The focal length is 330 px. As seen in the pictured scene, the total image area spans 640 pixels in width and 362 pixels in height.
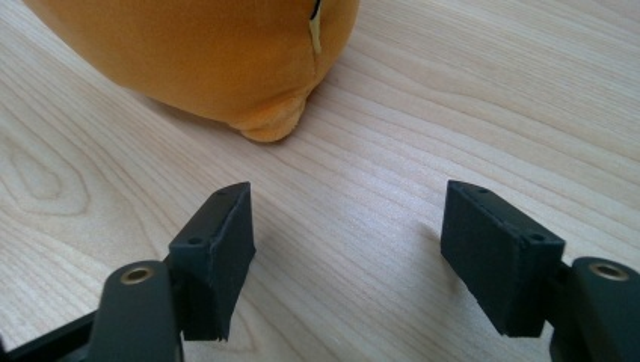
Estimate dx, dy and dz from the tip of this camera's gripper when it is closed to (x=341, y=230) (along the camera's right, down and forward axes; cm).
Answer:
(-0.1, 1.0, 0.0)

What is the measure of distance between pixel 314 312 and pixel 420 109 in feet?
0.304

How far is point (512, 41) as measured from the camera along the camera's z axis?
0.530ft

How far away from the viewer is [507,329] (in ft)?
0.220

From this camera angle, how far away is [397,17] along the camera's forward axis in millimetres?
172

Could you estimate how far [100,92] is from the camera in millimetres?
146

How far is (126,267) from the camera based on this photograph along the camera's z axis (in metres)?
0.063

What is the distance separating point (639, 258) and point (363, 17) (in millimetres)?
152

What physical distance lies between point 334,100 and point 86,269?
11.0 centimetres

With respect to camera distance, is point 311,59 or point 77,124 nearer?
point 311,59

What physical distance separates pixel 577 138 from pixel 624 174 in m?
0.020

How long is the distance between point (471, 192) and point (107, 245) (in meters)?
0.115

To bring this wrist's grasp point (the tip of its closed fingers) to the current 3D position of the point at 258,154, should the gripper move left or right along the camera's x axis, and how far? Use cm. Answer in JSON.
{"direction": "left", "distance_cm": 3.2}

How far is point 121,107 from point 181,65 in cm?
6.9

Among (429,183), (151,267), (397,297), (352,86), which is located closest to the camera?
(151,267)

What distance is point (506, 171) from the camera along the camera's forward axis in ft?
0.408

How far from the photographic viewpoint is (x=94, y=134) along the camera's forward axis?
13.4 centimetres

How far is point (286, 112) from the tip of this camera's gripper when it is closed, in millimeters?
36

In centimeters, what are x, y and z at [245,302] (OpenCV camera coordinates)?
(-2.3, 3.8, 10.1)

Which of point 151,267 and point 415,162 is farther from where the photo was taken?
point 415,162

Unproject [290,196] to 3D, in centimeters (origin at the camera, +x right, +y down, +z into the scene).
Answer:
(-1.0, 0.6, 11.9)

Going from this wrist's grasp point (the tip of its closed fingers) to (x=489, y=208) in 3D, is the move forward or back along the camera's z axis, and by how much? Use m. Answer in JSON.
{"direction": "back", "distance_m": 0.038}

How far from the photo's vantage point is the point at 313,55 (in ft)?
0.336

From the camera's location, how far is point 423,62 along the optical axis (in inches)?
6.06

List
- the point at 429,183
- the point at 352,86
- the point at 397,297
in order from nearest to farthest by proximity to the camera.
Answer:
the point at 397,297, the point at 429,183, the point at 352,86

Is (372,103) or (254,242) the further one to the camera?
(372,103)

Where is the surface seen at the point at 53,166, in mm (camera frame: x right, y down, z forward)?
(-103, -5, 126)
